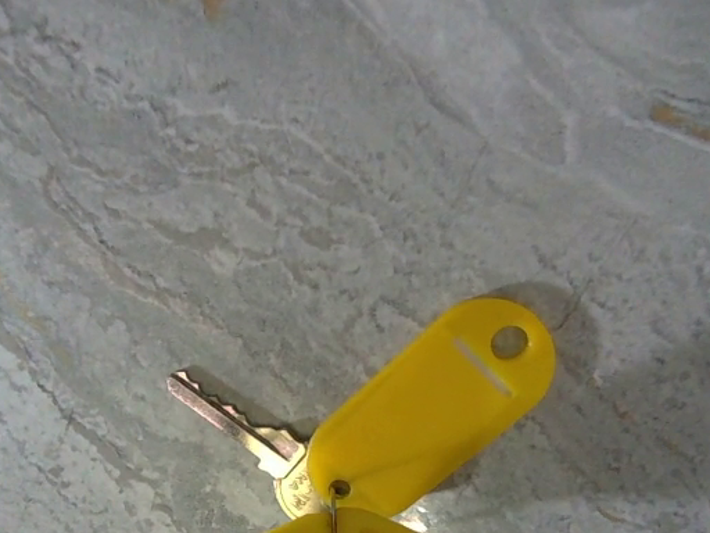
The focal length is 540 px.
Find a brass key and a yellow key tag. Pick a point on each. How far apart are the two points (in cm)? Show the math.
Brass key: pixel (280, 454), depth ≈ 10.0 cm
Yellow key tag: pixel (479, 368), depth ≈ 8.9 cm
Difference across the image ≈ 3.7 cm
Depth difference = 10.0 - 8.9 = 1.1 cm
Total distance = sqrt(difference across the image^2 + depth difference^2) = sqrt(3.7^2 + 1.1^2) = 3.9 cm
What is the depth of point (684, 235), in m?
0.082
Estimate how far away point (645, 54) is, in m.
0.075
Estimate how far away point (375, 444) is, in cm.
9.5
